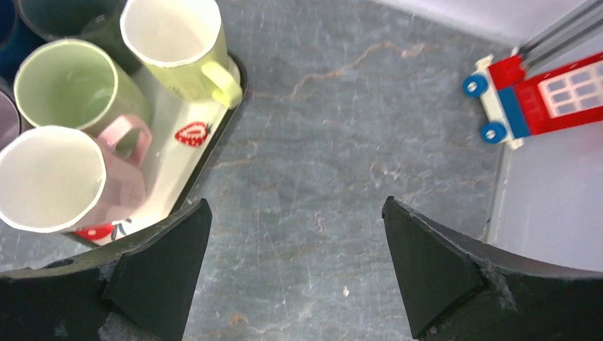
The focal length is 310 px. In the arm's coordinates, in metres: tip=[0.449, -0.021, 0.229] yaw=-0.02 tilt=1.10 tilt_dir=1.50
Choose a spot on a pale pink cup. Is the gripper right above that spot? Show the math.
Pale pink cup: at (72, 186)
Spot straight below the gripper: (279, 223)
Error right in the picture ≈ -0.203 m
Error up in the picture ≈ 0.031 m
Picture right, in the arm's axes = (cos(yaw), sin(yaw)) = (cos(-0.02), sin(-0.02)) = (1.000, -0.020)
Picture up, in the arm's axes = (-sin(yaw), cos(yaw)) = (0.020, 1.000)
Move = error right · picture right + error up · picture up = -0.203 · (1.000, -0.020) + 0.031 · (0.020, 1.000) = (-0.202, 0.035) m
New position = tip + move = (0.449, -0.021) + (-0.202, 0.035) = (0.247, 0.014) m
Distance to move = √((-0.202)² + 0.035²) = 0.205 m
Lined up (within 0.02 m)? 0.205 ≥ 0.02, so no
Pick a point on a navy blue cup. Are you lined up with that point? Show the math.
Navy blue cup: at (19, 40)
Spot straight below the gripper: (279, 223)
Error right in the picture ≈ -0.260 m
Error up in the picture ≈ 0.172 m
Picture right, in the arm's axes = (cos(yaw), sin(yaw)) = (cos(-0.02), sin(-0.02)) = (1.000, -0.020)
Picture up, in the arm's axes = (-sin(yaw), cos(yaw)) = (0.020, 1.000)
Move = error right · picture right + error up · picture up = -0.260 · (1.000, -0.020) + 0.172 · (0.020, 1.000) = (-0.257, 0.177) m
New position = tip + move = (0.449, -0.021) + (-0.257, 0.177) = (0.192, 0.156) m
Distance to move = √((-0.257)² + 0.177²) = 0.312 m
Lined up (within 0.02 m)? 0.312 ≥ 0.02, so no
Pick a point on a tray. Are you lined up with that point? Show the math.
Tray: at (180, 149)
Spot straight below the gripper: (279, 223)
Error right in the picture ≈ -0.116 m
Error up in the picture ≈ 0.084 m
Picture right, in the arm's axes = (cos(yaw), sin(yaw)) = (cos(-0.02), sin(-0.02)) = (1.000, -0.020)
Picture up, in the arm's axes = (-sin(yaw), cos(yaw)) = (0.020, 1.000)
Move = error right · picture right + error up · picture up = -0.116 · (1.000, -0.020) + 0.084 · (0.020, 1.000) = (-0.114, 0.086) m
New position = tip + move = (0.449, -0.021) + (-0.114, 0.086) = (0.335, 0.065) m
Distance to move = √((-0.114)² + 0.086²) = 0.143 m
Lined up (within 0.02 m)? 0.143 ≥ 0.02, so no
